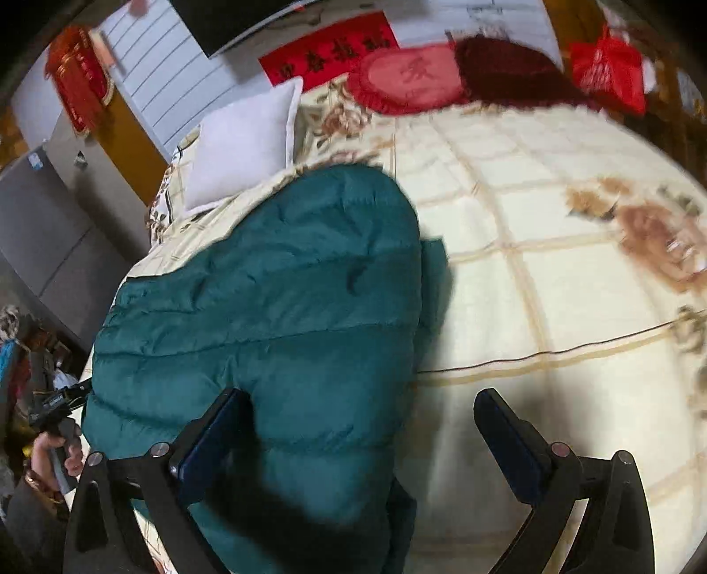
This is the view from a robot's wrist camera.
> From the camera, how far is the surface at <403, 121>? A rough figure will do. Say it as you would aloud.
Sixty-three centimetres.
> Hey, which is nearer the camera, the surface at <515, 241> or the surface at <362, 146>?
The surface at <515, 241>.
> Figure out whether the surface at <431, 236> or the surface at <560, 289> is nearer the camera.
The surface at <560, 289>.
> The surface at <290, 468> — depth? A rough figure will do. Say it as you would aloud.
Nine centimetres.
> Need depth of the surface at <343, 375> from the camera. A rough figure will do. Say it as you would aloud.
Ten centimetres.
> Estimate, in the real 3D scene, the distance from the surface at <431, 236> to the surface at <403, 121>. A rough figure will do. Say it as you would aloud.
Sixty-four centimetres.
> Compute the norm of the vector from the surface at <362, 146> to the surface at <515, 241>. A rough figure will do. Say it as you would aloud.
Forty-three centimetres.
